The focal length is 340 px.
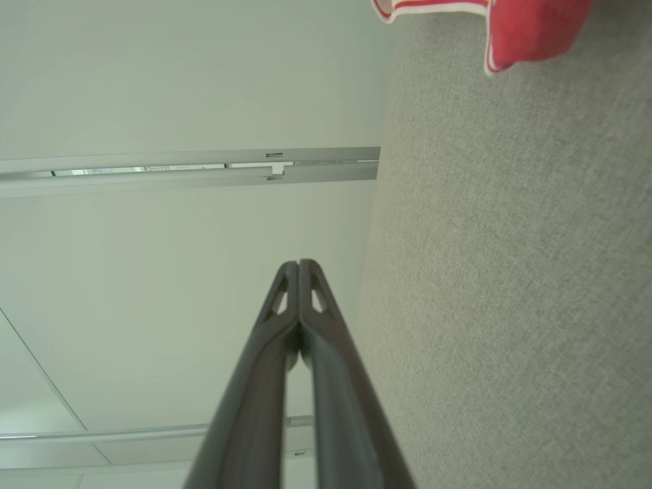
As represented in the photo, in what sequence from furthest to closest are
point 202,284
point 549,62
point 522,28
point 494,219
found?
point 202,284
point 494,219
point 549,62
point 522,28

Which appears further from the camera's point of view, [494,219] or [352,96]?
[352,96]

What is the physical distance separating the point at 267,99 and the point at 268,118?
3.6 centimetres

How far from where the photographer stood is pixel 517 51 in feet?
0.381

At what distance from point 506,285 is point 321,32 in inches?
22.62

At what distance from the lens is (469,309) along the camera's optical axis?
0.727 ft

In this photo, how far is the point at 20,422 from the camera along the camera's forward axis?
105.8cm

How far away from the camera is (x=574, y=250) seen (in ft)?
0.491

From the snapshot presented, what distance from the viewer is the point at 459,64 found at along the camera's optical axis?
0.740 ft

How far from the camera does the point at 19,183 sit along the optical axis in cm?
61.8

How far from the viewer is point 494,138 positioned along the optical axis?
19.5 cm

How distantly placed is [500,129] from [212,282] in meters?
0.781

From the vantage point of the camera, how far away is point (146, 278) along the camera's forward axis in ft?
2.650

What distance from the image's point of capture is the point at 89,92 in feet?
1.855

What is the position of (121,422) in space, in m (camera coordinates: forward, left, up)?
(1.140, 0.745, -0.657)

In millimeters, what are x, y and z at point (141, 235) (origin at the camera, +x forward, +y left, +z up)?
(738, 429, 21)

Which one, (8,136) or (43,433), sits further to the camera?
(43,433)

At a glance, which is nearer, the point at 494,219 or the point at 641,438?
the point at 641,438

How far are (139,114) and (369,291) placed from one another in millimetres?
543

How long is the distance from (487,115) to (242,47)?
53.1 cm

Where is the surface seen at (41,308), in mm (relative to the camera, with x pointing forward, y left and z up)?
(804, 760, -173)

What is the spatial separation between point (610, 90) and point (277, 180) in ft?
2.083

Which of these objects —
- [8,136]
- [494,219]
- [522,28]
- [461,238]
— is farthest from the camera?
[8,136]
